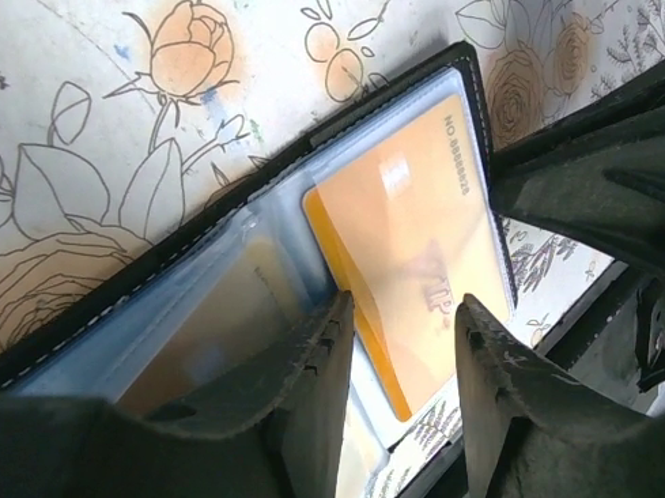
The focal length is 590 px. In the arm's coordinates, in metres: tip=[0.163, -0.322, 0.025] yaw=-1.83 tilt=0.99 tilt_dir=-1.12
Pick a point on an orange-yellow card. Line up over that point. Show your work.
Orange-yellow card: pixel (400, 219)
Going straight down, the gripper lands at: (376, 296)
Gap right in the picture ~ 0.008 m
Gap up in the picture ~ 0.020 m
Picture right, in the arm's axes = (cos(yaw), sin(yaw)) = (cos(-1.83), sin(-1.83)) = (-0.256, -0.967)
Picture up, in the arm's axes = (-sin(yaw), cos(yaw)) = (0.967, -0.256)
Move = gap right * picture right + gap up * picture up = 0.008 * (-0.256, -0.967) + 0.020 * (0.967, -0.256) = (0.017, -0.013) m
Target = tip + move = (0.163, -0.322) + (0.017, -0.013) = (0.180, -0.335) m
Length of the move = sqrt(0.017**2 + (-0.013)**2) = 0.021 m
Lined up already (within 0.02 m)? 0.021 >= 0.02, so no
